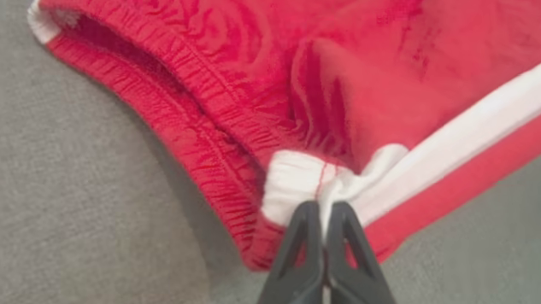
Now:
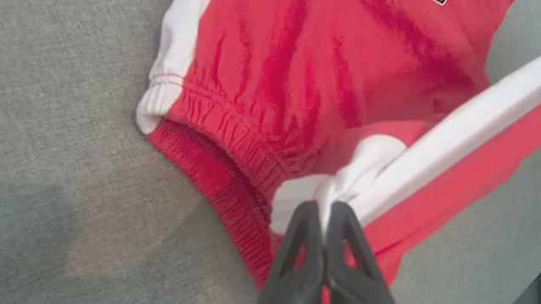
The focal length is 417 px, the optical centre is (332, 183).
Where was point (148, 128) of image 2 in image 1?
moved
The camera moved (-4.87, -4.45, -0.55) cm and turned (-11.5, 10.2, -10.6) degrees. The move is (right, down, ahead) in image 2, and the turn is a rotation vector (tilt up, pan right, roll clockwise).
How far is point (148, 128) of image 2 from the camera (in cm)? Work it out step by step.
Match in image 1: it moved, so can't triangulate
Estimated depth ≈ 16.7 cm
